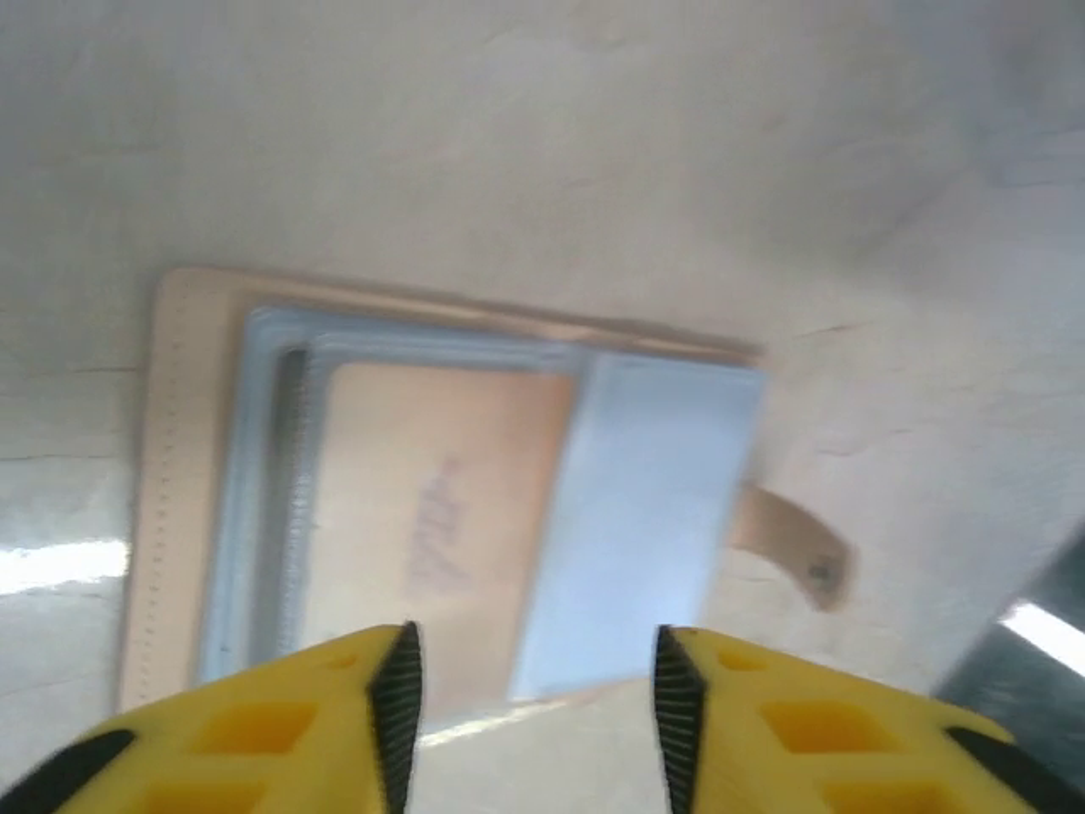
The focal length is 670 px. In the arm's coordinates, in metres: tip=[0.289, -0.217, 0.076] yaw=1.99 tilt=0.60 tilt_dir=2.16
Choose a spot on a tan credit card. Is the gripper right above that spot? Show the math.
Tan credit card: at (438, 457)
Spot straight below the gripper: (391, 510)
Offset right in the image ≈ 0.010 m
Offset up in the image ≈ 0.009 m
Image right, in the arm's axes = (cos(yaw), sin(yaw)) = (cos(1.99), sin(1.99)) = (-0.407, 0.913)
Image up, in the arm's axes = (-sin(yaw), cos(yaw)) = (-0.913, -0.407)
Move = offset right * image right + offset up * image up = 0.010 * (-0.407, 0.913) + 0.009 * (-0.913, -0.407) = (-0.012, 0.005) m
Goal = tip + move = (0.289, -0.217) + (-0.012, 0.005) = (0.277, -0.212) m
Length of the move = sqrt((-0.012)^2 + 0.005^2) = 0.013 m
Lined up (within 0.02 m)? 0.013 < 0.02, so yes
